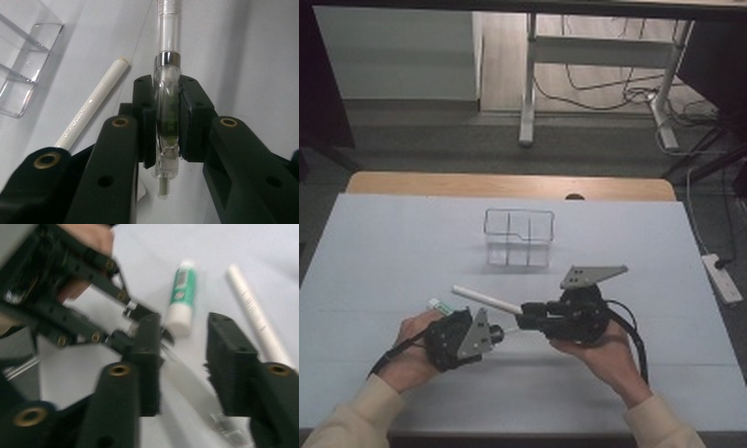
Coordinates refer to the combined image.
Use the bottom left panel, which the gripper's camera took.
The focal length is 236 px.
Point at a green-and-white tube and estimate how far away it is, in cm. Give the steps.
Pixel: (182, 297)
Edges: (170, 297), (194, 301)
Size in the image = √((194 - 170)² + (301 - 297)²) = 24 px
Physical size ≈ 2.5 cm
Depth = focal length × physical size / size in the image = 236 × 2.5 / 24 = 24.6 cm
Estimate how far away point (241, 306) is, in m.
0.238
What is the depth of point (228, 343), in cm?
8.0
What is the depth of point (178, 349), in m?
0.229
